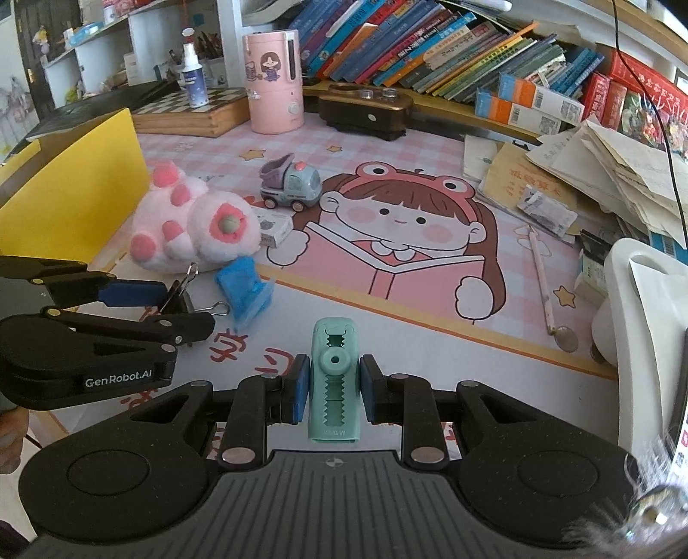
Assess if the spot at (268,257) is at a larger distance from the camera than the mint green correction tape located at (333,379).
yes
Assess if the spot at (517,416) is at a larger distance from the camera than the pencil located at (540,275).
no
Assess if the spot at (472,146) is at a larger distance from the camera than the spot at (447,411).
yes
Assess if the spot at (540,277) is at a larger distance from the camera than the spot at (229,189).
no
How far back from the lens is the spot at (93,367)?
The depth of the spot at (93,367) is 0.095 meters.
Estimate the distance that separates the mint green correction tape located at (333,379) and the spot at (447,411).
The 3D distance between the mint green correction tape located at (333,379) and the spot at (447,411) comes to 0.059 meters.
